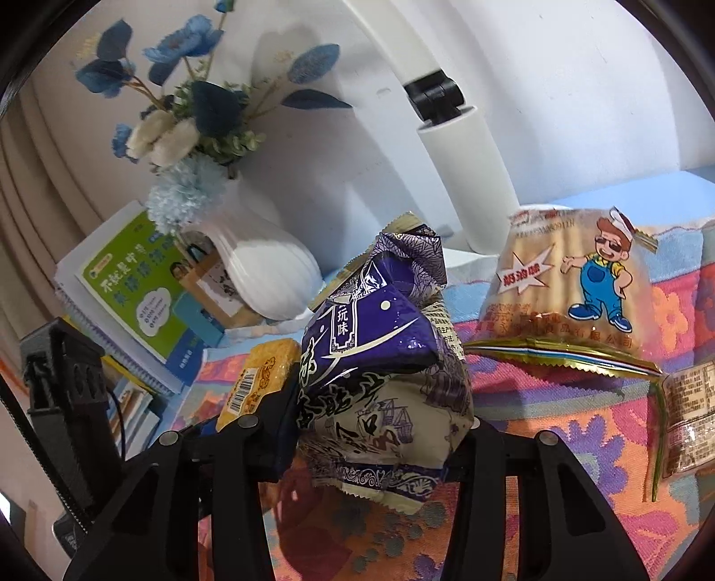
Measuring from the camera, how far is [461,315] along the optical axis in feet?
0.462

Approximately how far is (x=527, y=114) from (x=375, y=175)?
0.160 m

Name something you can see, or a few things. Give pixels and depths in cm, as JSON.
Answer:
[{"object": "purple chip bag", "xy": [380, 353], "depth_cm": 7.3}]

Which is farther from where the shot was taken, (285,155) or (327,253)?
(327,253)

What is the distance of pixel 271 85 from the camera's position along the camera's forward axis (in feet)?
0.591

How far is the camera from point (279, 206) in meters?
0.310

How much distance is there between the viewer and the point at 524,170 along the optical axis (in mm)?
194

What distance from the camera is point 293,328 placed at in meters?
0.277

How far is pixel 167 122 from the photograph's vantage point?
16.8cm

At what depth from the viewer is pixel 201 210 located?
0.202 metres

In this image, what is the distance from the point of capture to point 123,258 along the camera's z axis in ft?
0.971

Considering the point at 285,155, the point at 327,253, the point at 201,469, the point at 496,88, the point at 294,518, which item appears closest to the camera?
the point at 201,469

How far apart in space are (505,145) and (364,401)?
234 mm

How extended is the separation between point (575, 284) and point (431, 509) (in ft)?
0.369

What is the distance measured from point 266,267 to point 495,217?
0.687ft

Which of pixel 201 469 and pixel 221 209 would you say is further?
pixel 221 209

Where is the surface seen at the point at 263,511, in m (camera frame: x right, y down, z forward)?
(-0.061, 0.141, 0.134)

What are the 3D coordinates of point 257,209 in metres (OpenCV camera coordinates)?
(-0.125, -0.113, 0.322)
